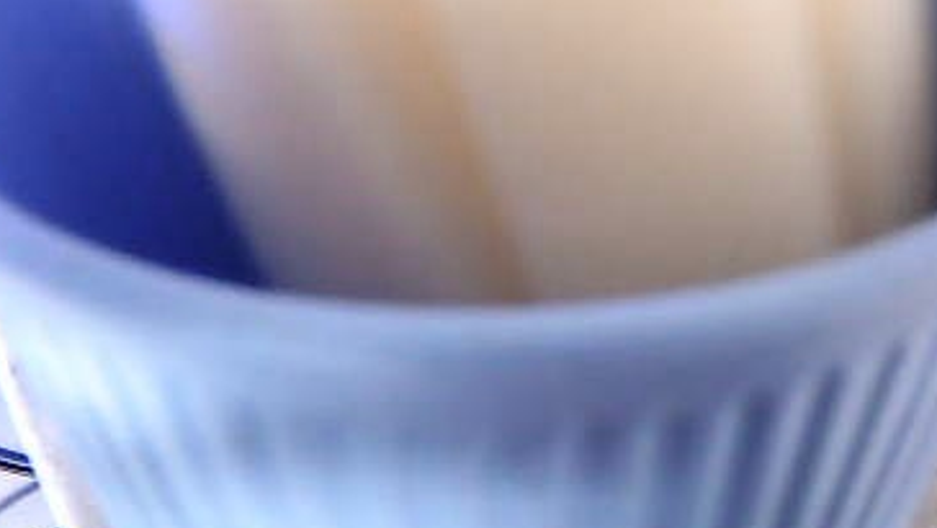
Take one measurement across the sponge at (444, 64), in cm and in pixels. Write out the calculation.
Real size ≈ 6.6 cm
Opposite edges: (163, 64), (930, 64)
Apparent size = 930 − 163 = 767 px
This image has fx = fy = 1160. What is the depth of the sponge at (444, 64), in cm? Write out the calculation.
Depth = focal length × real size / apparent size = 1160 × 6.6 / 767 = 10.0 cm
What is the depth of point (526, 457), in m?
0.067
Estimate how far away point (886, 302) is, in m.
0.062
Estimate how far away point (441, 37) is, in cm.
10.4
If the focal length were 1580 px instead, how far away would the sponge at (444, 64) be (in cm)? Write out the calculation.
Depth = focal length × real size / apparent size = 1580 × 6.6 / 767 = 13.6 cm
